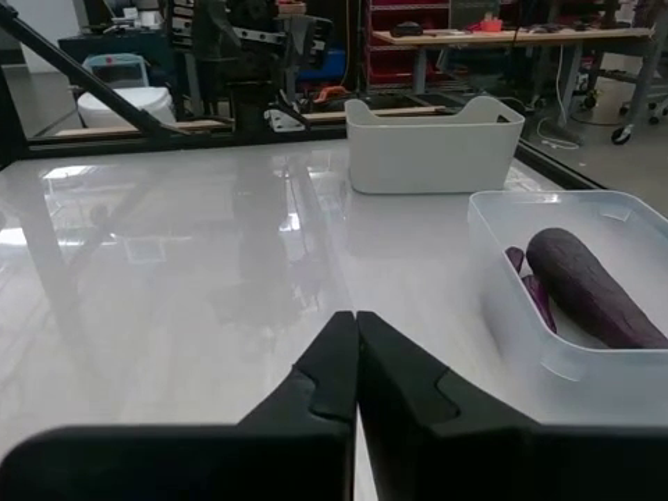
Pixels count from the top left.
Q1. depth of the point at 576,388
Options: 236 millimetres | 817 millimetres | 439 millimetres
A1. 236 millimetres

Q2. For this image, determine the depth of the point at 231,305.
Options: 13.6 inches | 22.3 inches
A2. 13.6 inches

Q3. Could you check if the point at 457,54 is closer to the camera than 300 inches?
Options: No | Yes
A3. Yes

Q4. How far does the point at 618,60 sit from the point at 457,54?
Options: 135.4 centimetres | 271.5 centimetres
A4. 135.4 centimetres

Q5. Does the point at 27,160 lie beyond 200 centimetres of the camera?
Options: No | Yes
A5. No

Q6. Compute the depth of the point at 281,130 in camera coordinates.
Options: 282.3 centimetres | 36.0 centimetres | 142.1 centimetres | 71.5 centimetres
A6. 71.5 centimetres

